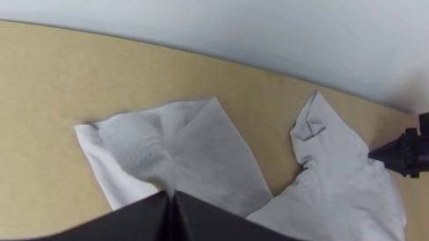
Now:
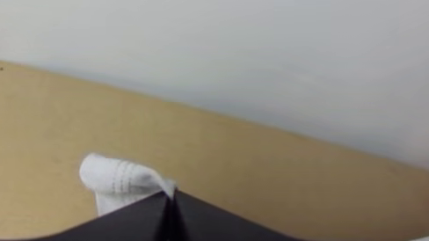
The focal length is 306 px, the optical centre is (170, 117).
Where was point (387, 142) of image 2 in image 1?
[377, 85]
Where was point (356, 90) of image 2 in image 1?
[349, 29]
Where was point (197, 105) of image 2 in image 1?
[149, 38]
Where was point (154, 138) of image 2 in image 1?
[89, 96]
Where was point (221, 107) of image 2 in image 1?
[179, 41]
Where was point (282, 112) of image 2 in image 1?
[255, 46]
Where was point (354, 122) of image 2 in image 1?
[342, 62]
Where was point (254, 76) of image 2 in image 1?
[220, 7]
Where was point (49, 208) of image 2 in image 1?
out of view
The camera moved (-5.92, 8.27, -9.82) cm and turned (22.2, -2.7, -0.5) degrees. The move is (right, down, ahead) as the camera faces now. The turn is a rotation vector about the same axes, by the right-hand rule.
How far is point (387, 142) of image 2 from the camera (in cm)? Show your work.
Match in image 1: (377, 85)
Lens distortion: too large to triangulate
Depth by eye ≈ 63.4 cm
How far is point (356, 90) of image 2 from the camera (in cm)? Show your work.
Match in image 1: (349, 29)
Lens distortion: too large to triangulate
Depth by eye ≈ 53.8 cm
